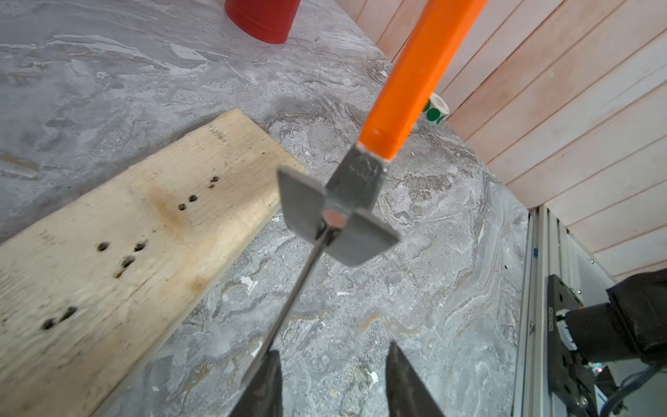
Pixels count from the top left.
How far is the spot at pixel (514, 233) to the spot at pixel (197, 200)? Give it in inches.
19.4 inches.

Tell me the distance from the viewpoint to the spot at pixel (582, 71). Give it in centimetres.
47.3 centimetres.

